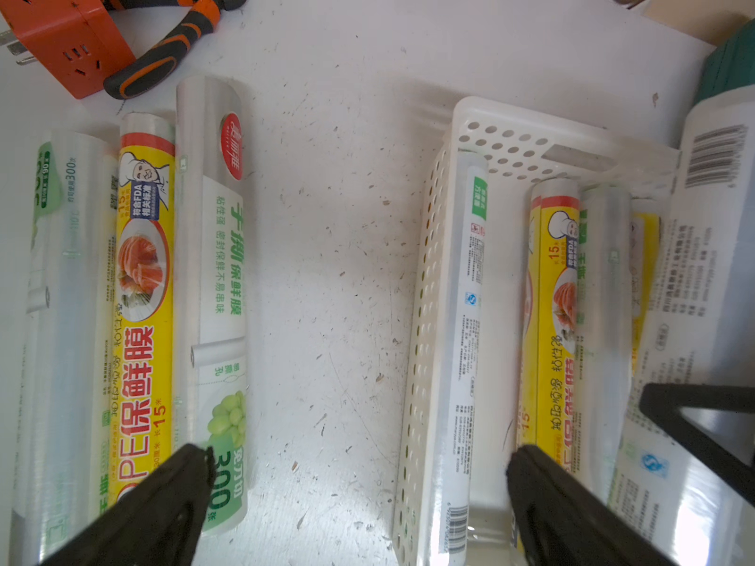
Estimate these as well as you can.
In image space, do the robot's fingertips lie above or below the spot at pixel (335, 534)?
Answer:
Above.
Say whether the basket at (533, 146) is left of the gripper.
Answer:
No.
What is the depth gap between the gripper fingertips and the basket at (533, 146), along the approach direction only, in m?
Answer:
0.218 m.
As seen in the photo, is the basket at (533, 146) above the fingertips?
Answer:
Yes.
